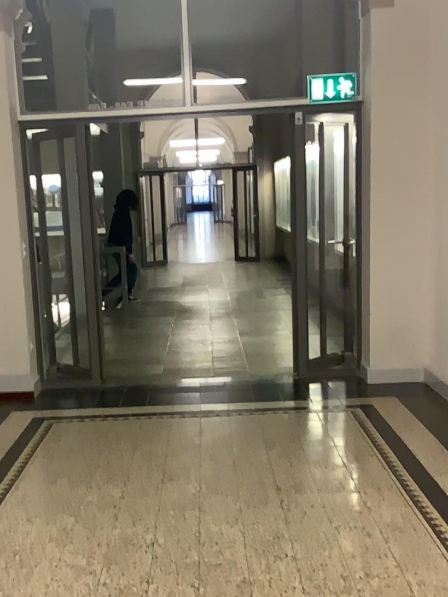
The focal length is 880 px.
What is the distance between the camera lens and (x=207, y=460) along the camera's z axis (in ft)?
16.1

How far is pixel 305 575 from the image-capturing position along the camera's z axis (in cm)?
344

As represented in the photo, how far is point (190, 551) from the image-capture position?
3.69 m

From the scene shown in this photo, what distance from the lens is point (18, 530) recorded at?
395cm

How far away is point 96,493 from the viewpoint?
14.4 ft
